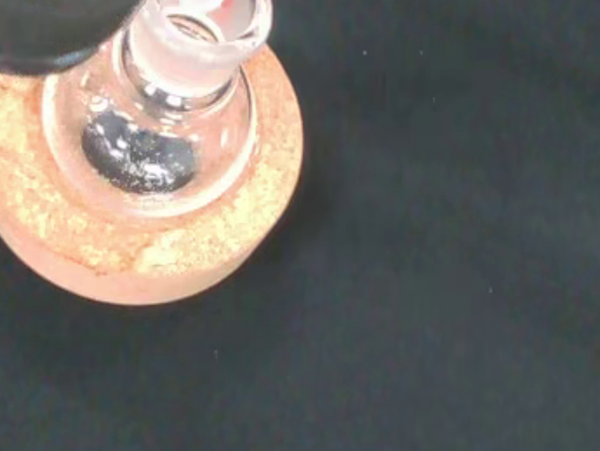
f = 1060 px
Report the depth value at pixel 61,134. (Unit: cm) About 25.7 centimeters
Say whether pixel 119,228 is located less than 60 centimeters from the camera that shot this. Yes
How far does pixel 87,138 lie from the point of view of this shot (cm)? About 25.6 centimeters
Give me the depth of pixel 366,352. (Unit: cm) About 29.3 centimeters
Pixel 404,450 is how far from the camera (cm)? About 28.8 centimeters
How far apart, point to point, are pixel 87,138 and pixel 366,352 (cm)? About 9.5 centimeters
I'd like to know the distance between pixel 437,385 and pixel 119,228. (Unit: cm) About 10.0 centimeters
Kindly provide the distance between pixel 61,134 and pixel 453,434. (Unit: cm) About 13.2 centimeters
